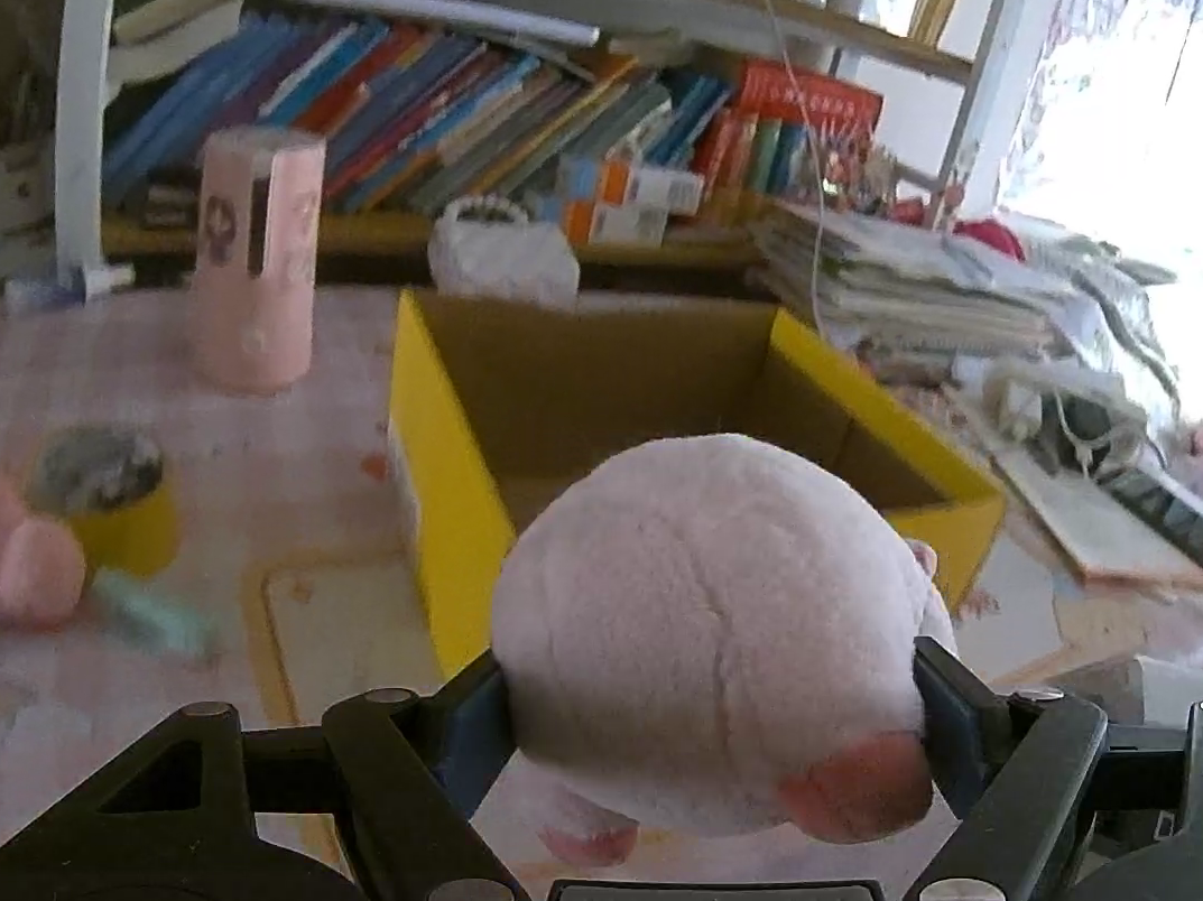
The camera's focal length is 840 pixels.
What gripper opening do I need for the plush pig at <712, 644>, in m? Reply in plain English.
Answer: Measured across, the plush pig at <712, 644> comes to 0.072 m.
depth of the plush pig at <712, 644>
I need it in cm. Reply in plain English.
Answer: The distance between the lens and the plush pig at <712, 644> is 11.1 cm.
